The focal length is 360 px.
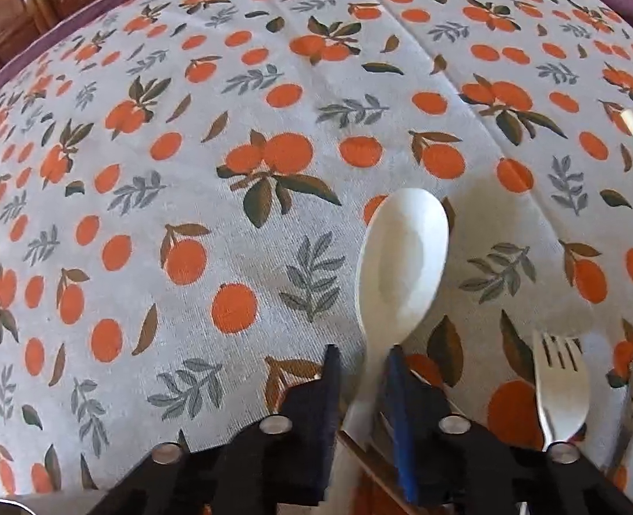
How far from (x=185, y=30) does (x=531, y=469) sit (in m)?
0.35

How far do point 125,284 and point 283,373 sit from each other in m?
0.09

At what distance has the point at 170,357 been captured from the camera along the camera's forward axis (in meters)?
0.14

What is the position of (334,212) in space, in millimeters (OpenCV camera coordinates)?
(8, -20, 156)

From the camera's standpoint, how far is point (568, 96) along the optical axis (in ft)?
0.57

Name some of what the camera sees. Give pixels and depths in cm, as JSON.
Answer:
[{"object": "orange-print tablecloth", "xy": [132, 197], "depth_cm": 17.7}, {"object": "white plastic spoon", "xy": [404, 256], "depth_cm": 13.6}]

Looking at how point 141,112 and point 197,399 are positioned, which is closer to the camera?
point 197,399

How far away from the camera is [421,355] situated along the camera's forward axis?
128mm

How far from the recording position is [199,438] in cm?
12.6

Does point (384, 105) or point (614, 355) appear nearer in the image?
point (614, 355)

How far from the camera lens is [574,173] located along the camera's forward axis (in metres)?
0.15

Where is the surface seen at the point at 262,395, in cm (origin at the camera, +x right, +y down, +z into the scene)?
(-2.2, 5.3, 13.0)

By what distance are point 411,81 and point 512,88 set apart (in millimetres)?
65

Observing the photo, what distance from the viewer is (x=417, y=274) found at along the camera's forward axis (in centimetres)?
13.3

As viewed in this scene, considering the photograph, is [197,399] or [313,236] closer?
[197,399]

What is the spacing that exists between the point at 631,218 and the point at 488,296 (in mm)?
105

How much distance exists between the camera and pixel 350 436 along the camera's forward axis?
4.58 inches

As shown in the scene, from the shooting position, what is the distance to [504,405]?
0.12m
